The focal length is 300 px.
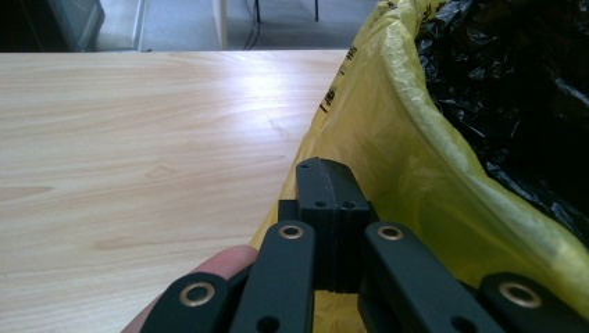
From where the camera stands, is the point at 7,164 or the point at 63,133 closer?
the point at 7,164

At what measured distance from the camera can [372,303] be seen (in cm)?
7.3

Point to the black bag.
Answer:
(514, 90)

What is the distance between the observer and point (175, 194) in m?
0.23

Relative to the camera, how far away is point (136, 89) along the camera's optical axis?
1.001 feet

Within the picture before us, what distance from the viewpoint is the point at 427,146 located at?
0.267 feet

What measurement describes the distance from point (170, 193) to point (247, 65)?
200 mm

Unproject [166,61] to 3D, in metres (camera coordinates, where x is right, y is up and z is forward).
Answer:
(-0.149, 0.122, 0.347)

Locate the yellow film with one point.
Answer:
[417, 160]

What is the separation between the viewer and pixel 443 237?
81 mm

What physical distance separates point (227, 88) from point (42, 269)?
223 millimetres

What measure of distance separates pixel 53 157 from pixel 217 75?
0.577ft

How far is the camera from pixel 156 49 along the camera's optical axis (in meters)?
1.54

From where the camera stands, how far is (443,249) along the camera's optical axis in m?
0.08

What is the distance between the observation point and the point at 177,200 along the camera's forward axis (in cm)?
22.3

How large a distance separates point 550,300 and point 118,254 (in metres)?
0.21

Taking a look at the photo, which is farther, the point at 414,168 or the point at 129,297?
the point at 129,297

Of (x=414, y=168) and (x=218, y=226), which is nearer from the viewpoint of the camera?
(x=414, y=168)

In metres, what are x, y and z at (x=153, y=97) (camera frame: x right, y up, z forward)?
(-0.141, 0.069, 0.300)
